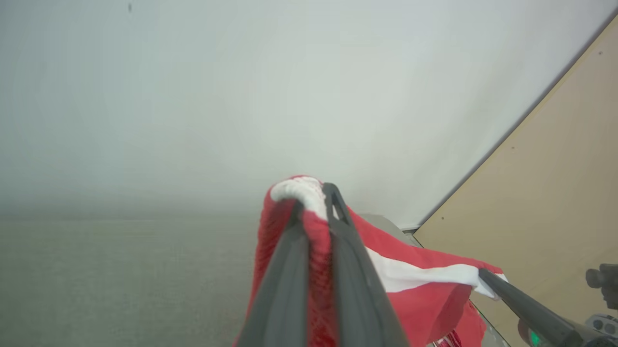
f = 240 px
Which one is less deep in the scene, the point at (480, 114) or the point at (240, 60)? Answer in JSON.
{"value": "point at (240, 60)"}
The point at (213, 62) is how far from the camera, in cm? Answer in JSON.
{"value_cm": 37.1}
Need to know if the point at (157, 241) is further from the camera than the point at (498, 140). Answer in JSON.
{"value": false}
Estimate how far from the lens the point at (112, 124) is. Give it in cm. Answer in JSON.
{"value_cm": 35.1}
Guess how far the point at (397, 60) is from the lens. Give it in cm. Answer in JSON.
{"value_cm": 53.3}
